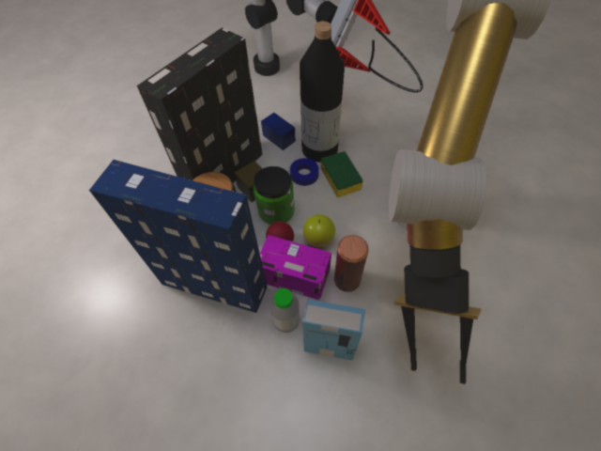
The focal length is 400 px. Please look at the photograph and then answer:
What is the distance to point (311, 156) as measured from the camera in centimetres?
93.5

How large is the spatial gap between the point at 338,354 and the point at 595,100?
1.022m

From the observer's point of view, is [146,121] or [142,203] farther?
[146,121]

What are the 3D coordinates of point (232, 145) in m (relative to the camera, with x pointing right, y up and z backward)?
(-0.138, 0.165, -0.837)

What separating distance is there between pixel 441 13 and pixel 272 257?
1.068 meters

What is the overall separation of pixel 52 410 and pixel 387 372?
0.548 m

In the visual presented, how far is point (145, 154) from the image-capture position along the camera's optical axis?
96.5cm

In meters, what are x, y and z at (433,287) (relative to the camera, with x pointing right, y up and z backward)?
(0.180, -0.085, -0.527)

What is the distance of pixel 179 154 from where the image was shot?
0.737m

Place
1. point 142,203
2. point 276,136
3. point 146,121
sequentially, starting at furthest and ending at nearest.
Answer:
point 146,121 → point 276,136 → point 142,203

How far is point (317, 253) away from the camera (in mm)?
728

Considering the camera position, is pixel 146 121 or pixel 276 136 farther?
pixel 146 121

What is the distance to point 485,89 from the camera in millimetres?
469

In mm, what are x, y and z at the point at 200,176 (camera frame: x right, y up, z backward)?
(-189, 94, -780)

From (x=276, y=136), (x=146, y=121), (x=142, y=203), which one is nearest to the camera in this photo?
(x=142, y=203)

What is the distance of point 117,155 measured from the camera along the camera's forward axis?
964 millimetres

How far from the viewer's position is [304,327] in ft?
1.945

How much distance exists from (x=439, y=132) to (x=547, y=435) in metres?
0.537

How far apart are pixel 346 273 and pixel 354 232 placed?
161mm

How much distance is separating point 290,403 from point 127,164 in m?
0.447

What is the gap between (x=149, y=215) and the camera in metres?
0.540

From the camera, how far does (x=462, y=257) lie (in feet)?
2.623
